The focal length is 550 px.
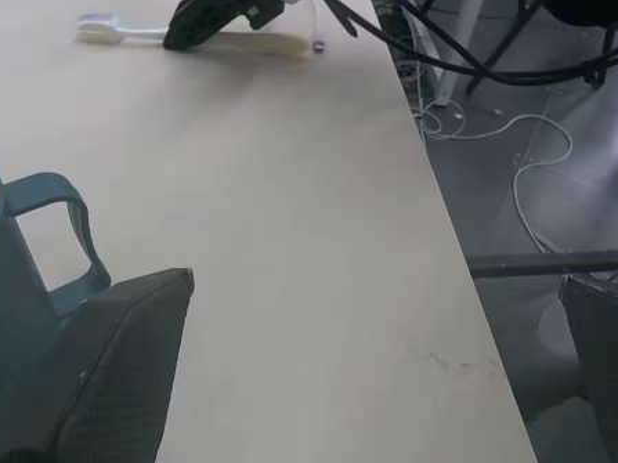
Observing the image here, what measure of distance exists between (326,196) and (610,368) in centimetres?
26.7

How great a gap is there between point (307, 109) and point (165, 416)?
333 mm

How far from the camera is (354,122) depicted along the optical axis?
1.287 ft

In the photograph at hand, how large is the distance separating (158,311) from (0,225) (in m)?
0.121

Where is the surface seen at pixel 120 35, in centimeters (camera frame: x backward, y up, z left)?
(-44.3, 15.5, 14.8)

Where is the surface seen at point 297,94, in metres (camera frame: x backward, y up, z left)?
(-0.410, 0.101, 0.008)

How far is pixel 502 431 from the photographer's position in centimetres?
24.3

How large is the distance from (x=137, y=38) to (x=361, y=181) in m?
0.229

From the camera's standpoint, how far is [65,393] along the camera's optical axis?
2.42 inches

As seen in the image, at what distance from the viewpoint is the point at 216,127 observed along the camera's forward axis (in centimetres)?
38.2

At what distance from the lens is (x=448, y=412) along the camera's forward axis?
0.249 meters

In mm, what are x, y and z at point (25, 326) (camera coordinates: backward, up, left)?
(-207, -36, 105)

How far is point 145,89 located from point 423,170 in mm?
209

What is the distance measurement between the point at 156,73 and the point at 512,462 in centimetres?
35.2

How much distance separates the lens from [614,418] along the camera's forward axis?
0.080 meters

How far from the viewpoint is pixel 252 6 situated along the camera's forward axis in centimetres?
41.0

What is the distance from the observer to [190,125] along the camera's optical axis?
0.382m

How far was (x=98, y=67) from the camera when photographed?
42.1cm
